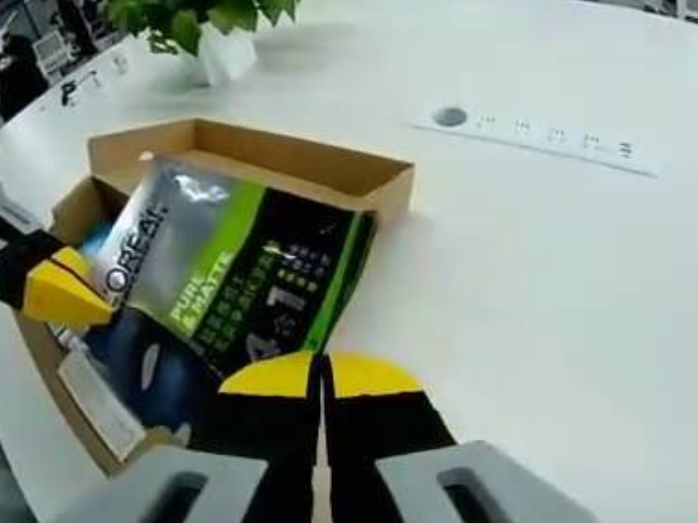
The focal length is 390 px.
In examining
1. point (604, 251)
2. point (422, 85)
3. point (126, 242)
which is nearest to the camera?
point (126, 242)

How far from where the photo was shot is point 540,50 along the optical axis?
1.614 ft

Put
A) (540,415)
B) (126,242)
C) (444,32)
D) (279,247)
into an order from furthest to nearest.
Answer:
(444,32) > (540,415) > (126,242) > (279,247)

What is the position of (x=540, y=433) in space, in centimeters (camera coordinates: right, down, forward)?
(12.0, 11.4, 20.7)

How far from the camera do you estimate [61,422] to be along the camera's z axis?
26.2 centimetres

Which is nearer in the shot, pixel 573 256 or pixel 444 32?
pixel 573 256

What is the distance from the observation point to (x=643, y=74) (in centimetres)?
40.2

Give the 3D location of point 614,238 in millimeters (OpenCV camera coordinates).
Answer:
(226, -7, 275)

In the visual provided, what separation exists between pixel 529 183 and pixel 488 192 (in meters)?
0.043

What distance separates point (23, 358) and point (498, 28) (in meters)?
0.867

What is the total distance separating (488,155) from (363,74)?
272 mm

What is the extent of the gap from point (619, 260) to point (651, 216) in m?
0.068

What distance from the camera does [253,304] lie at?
0.151 meters

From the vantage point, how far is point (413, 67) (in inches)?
20.61

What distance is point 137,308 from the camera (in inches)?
6.65

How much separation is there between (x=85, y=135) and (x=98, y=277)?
0.705 meters

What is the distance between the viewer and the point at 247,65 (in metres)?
0.652

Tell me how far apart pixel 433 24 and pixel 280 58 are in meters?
0.307

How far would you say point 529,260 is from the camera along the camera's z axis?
28.8cm

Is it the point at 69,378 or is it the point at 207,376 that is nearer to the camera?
the point at 207,376

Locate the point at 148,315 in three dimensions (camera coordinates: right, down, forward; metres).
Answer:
(-0.093, 0.029, 0.166)

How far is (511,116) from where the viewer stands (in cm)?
40.3
